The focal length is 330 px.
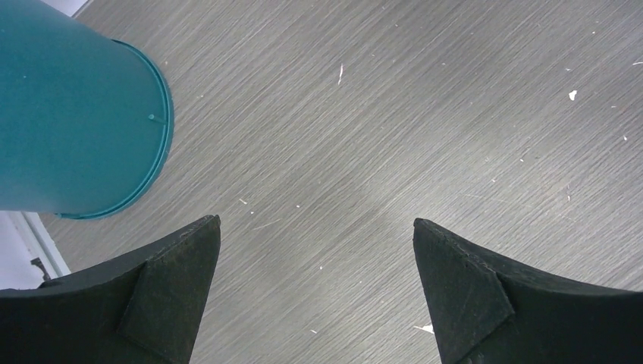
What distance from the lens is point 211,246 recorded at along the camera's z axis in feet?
0.456

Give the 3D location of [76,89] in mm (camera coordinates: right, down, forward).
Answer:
(-222, -86, 295)

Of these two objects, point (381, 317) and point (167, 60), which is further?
point (167, 60)

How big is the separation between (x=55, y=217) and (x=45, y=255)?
0.054 m

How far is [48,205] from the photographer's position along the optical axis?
0.339 m

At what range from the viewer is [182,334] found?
110mm

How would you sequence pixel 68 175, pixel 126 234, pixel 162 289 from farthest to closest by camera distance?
pixel 126 234 > pixel 68 175 > pixel 162 289

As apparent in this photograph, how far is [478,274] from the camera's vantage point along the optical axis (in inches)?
3.43

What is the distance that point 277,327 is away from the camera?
1.199 ft

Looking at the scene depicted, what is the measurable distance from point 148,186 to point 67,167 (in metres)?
0.103

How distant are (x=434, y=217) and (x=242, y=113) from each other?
25.3 cm

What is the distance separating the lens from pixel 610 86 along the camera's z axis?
32.3 cm

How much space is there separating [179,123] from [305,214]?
0.200 metres

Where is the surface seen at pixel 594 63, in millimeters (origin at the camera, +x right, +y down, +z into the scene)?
(276, -122, 328)

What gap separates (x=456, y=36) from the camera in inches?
14.05

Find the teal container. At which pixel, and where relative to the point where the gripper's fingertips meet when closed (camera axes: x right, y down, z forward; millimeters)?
(91,121), offset (-218, -78, 162)

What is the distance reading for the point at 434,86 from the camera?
35.6cm

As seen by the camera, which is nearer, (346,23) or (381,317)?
(381,317)
